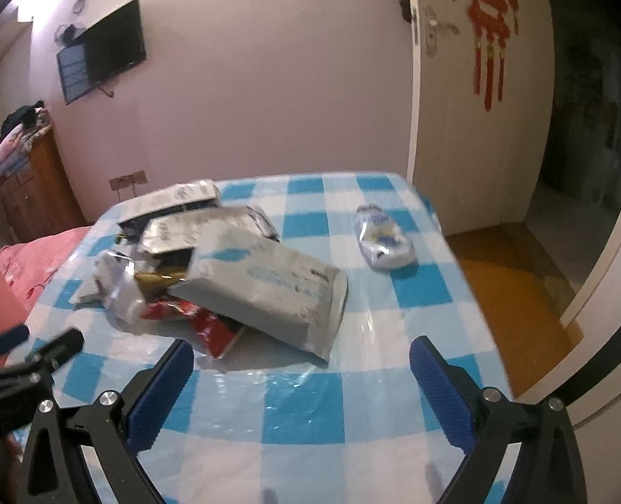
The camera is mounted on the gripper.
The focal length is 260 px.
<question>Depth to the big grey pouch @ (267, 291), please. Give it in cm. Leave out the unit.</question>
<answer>19.5</answer>
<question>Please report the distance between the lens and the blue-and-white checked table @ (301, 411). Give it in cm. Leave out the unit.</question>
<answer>15.9</answer>
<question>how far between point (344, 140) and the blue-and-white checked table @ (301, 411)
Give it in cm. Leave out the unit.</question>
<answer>135.1</answer>
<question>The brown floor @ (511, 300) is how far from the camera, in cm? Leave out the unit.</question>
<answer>93.2</answer>
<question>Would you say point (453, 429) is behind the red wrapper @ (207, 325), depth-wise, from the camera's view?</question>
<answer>no</answer>
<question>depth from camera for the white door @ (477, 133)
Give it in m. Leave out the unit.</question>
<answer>0.915</answer>
